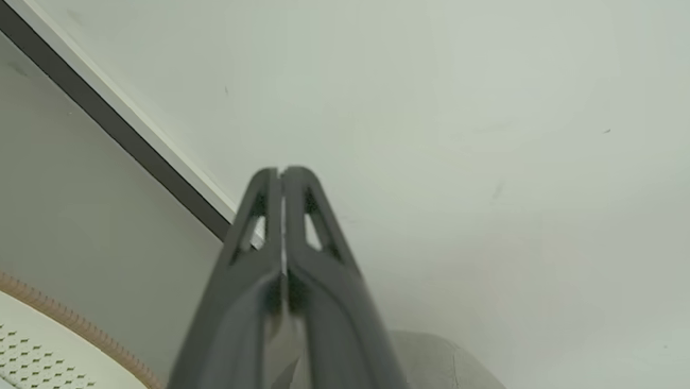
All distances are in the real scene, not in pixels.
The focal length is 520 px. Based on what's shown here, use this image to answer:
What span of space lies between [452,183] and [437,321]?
0.334 metres

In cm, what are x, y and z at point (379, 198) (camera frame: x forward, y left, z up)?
(81.8, -5.1, -0.4)

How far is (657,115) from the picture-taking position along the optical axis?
2.368 ft

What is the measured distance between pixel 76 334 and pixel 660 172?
0.773 metres

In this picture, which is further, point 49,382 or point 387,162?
point 387,162

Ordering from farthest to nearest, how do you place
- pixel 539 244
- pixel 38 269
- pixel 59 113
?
pixel 539 244 → pixel 59 113 → pixel 38 269

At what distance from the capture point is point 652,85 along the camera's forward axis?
69.4 cm

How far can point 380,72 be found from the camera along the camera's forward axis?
0.672 m

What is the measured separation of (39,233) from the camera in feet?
1.878

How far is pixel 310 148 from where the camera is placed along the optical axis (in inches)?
29.62

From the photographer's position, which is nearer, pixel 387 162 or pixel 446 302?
pixel 387 162

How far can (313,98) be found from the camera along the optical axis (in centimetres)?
69.7

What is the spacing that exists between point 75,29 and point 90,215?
245 mm

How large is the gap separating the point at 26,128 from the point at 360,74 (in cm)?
43.5

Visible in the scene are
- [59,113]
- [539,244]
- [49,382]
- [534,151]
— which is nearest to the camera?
[49,382]

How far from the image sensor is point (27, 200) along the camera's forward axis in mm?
573

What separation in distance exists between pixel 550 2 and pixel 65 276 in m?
0.652

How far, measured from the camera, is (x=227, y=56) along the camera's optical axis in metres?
0.651

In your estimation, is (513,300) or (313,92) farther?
(513,300)

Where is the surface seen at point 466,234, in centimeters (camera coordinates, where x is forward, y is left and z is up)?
(86.8, -18.9, -6.0)

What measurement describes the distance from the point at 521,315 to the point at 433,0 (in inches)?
24.77

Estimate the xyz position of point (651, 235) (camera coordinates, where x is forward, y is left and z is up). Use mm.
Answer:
(869, -466, -60)

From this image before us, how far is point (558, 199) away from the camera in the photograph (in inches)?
32.29
